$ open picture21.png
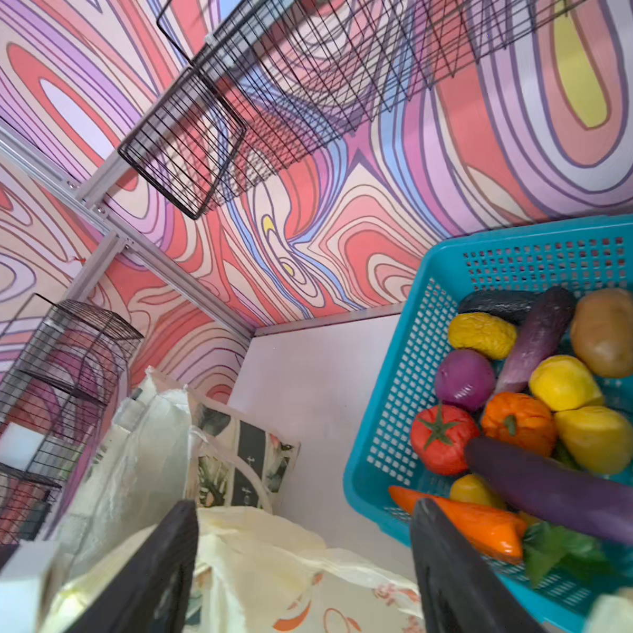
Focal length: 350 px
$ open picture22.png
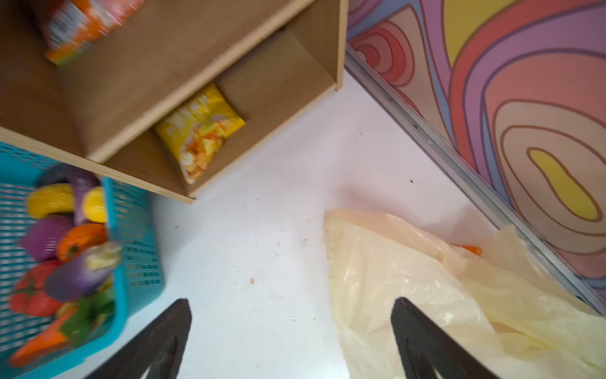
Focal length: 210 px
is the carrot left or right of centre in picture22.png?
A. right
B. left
B
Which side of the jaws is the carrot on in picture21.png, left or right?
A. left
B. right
B
